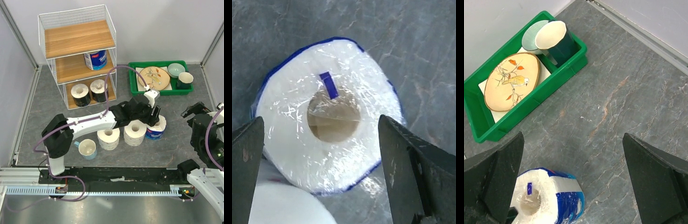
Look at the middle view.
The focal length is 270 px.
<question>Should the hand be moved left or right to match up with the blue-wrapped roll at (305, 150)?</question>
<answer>Left</answer>
